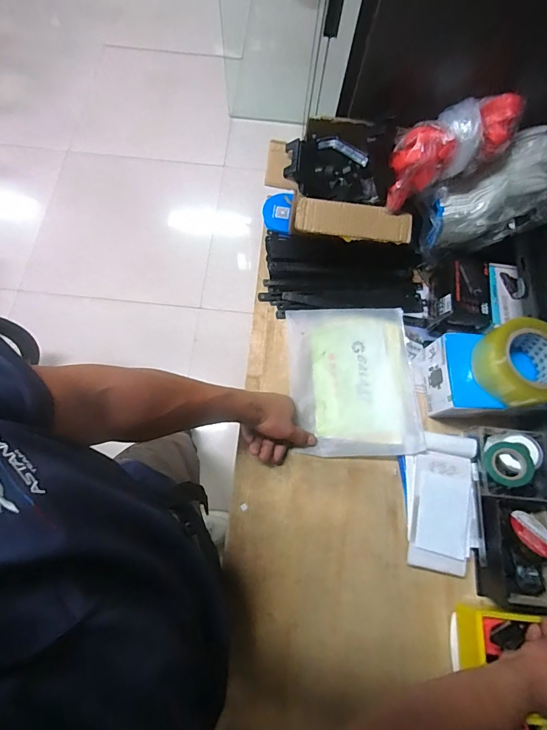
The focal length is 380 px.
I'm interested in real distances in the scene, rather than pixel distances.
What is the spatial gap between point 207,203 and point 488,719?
185.3cm

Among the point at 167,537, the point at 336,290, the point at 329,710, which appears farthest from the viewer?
the point at 336,290

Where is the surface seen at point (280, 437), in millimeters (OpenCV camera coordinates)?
(11, 105, 581)

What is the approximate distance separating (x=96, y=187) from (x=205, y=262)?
0.641m

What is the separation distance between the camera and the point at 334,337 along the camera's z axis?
67.1 cm

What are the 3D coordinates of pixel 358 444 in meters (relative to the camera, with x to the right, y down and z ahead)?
(0.135, 0.124, 0.624)

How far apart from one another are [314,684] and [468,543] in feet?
0.934

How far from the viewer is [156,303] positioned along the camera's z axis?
5.188ft

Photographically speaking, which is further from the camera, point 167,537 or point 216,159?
point 216,159

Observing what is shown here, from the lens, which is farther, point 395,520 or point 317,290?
point 317,290

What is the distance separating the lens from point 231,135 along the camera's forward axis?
1829 millimetres

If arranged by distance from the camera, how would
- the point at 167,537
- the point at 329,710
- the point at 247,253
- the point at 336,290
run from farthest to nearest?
the point at 247,253, the point at 336,290, the point at 329,710, the point at 167,537

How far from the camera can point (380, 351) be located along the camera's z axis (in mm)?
668

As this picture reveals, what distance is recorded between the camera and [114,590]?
26.6 centimetres

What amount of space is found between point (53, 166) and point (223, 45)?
1.203 meters

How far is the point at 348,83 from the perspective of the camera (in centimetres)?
52.4

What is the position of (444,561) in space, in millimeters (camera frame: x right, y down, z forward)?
(244, 276, 573)

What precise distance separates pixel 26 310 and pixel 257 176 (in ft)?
3.807

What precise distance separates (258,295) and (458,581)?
546mm

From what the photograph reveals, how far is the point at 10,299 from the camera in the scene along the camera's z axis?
4.920 feet

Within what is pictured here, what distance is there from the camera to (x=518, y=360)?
0.593 metres

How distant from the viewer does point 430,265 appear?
0.693 m

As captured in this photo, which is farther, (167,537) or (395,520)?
(395,520)
